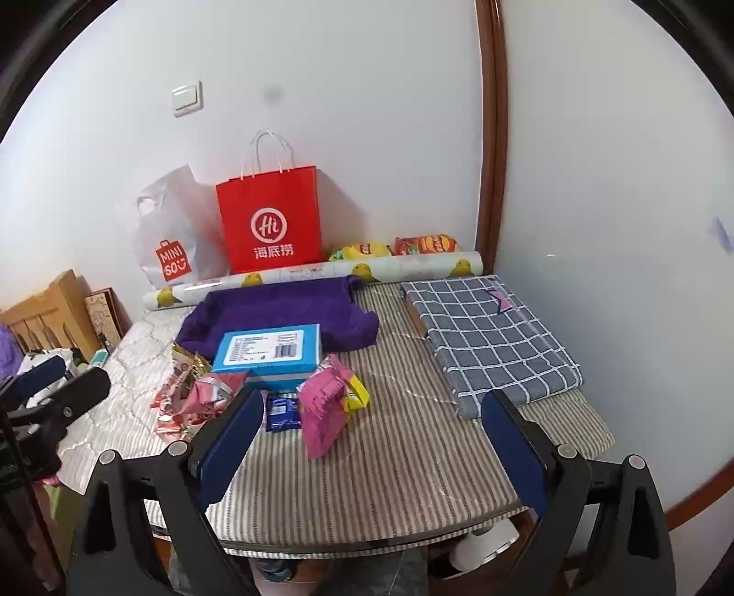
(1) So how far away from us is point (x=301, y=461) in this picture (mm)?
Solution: It's about 291mm away.
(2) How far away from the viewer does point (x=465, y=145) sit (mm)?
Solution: I'd say 646mm.
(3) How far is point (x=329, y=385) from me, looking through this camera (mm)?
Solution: 305mm.
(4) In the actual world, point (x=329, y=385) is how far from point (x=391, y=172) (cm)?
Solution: It's about 58.5cm.
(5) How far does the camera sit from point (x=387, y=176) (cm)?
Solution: Approximately 67.7cm.
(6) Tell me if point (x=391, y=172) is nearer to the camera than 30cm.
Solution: No
